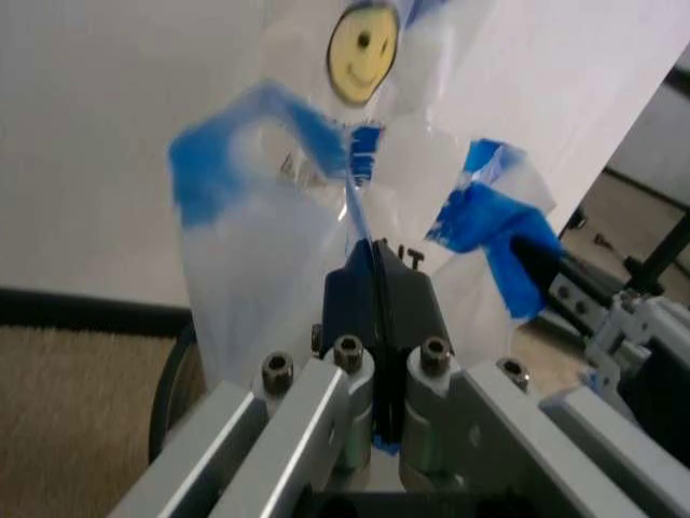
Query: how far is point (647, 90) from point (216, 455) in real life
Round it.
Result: Approximately 30 in
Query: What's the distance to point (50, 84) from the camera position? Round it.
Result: Approximately 14 in
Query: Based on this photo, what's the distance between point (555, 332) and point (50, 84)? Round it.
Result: Approximately 48 in
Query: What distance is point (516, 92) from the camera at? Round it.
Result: Approximately 20 in
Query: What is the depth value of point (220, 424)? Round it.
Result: Approximately 3 in
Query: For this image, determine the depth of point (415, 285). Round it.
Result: Approximately 5 in
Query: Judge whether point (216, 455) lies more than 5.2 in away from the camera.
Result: No
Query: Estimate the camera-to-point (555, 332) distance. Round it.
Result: Approximately 41 in
